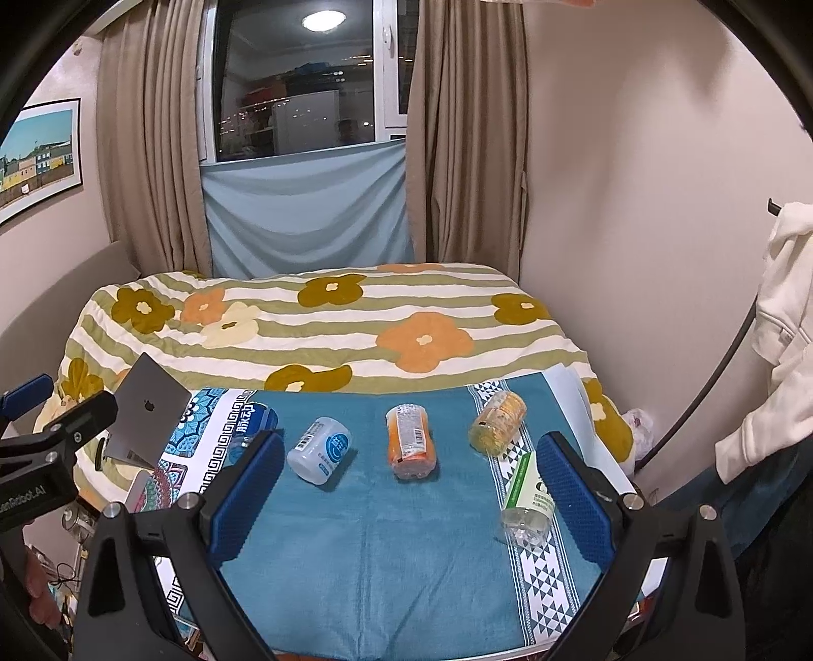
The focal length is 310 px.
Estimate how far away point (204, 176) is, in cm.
116.7
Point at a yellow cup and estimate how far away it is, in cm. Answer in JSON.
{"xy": [498, 421], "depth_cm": 38.2}
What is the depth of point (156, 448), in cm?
55.5
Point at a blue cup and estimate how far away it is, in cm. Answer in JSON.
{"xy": [251, 422], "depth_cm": 37.5}
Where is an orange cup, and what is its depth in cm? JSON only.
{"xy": [410, 441], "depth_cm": 36.1}
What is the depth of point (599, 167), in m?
0.768
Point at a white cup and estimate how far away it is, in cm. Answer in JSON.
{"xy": [319, 450], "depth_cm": 35.0}
